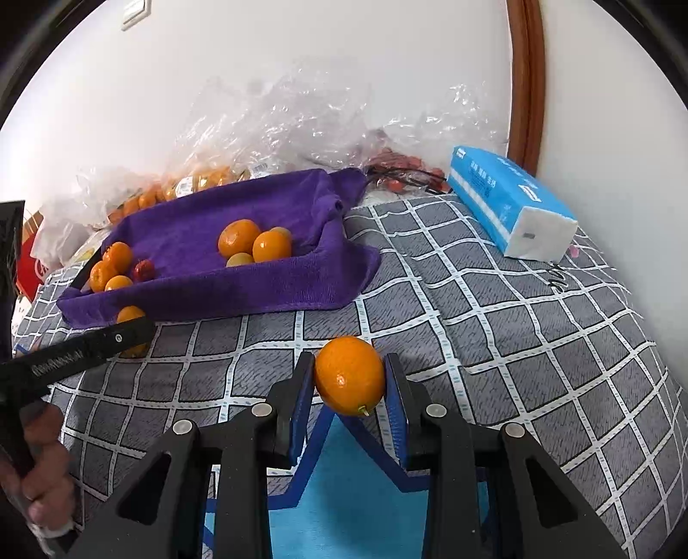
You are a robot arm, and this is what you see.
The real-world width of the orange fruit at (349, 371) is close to 2.8 centimeters.
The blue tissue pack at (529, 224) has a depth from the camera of 18.1 centimeters.
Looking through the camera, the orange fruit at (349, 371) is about 9.9 centimeters away.
